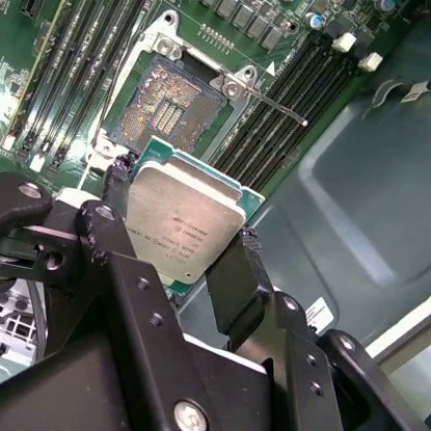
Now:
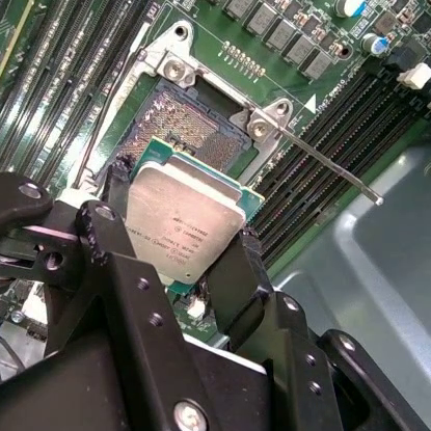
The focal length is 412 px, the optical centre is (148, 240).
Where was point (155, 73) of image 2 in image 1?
[151, 50]
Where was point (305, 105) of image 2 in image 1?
[267, 70]
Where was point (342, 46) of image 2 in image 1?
[290, 23]
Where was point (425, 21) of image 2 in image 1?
[350, 1]
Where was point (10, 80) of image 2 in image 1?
[46, 59]
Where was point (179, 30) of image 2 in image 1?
[167, 17]
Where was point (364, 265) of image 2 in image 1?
[318, 191]
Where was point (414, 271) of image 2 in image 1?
[351, 188]
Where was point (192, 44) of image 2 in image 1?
[178, 27]
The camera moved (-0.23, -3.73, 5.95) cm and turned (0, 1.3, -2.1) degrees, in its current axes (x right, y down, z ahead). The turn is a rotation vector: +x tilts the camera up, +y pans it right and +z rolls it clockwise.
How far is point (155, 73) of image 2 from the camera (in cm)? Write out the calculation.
Match in image 1: (151, 50)
Lens distortion: small
Without the rotation = (151, 50) rotated by (0, -1.3, 2.1) degrees = (149, 50)
Shift in y = 50 − 73 = -23 px
Pixels from centre = 50 − 240 = -190 px
Depth = (focal length × move down − pixels from centre × move ahead) / shift = (412 × (-3.73) − (-190) × 5.95) / (-23) = (-1536.76 − (-1130.5)) / (-23) = -406.26 / (-23) = 17.7 cm
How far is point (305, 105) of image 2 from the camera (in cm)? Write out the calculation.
Match in image 1: (267, 70)
Lens distortion: small
Without the rotation = (267, 70) rotated by (0, -1.3, 2.1) degrees = (263, 75)
Shift in x = 263 − 305 = -42 px
Pixels from centre = 263 − 148 = 115 px
Depth = (focal length × move right − pixels from centre × move ahead) / shift = (412 × (-0.23) − 115 × 5.95) / (-42) = (-94.76 − 684.25) / (-42) = -779.01 / (-42) = 18.5 cm
